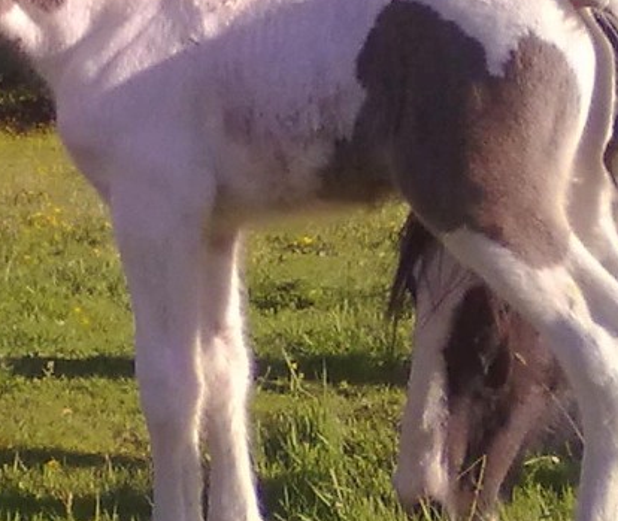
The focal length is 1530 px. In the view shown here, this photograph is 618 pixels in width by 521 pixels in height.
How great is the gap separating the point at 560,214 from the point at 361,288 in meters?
5.29

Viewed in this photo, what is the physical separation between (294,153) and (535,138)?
56 cm

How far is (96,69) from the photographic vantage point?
3.72 meters

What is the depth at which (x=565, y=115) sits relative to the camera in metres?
3.29

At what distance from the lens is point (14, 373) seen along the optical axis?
6.72 metres

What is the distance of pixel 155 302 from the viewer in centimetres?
359

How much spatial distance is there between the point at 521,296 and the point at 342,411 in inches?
114

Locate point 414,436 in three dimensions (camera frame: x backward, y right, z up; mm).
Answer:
(-4140, 282, -472)

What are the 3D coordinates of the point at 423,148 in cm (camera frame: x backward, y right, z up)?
(-326, 24, 24)

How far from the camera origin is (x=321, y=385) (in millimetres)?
6455

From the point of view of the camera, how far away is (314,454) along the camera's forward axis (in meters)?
4.70

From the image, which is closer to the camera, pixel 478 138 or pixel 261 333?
pixel 478 138

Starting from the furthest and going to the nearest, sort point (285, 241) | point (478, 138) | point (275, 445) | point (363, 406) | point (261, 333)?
point (285, 241)
point (261, 333)
point (363, 406)
point (275, 445)
point (478, 138)

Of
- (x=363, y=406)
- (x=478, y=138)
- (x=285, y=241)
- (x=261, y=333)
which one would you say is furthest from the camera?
(x=285, y=241)

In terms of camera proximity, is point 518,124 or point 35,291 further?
point 35,291

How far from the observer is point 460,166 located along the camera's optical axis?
126 inches

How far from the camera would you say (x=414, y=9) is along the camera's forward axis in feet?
11.0

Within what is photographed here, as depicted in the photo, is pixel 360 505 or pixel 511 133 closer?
pixel 511 133

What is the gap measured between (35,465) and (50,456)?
0.59 ft

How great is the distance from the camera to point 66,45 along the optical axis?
3812 mm

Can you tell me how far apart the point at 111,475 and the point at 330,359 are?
1.98 metres

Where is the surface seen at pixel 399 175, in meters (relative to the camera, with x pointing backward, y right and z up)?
(-3.34, 0.20, 0.18)

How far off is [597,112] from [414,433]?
114cm
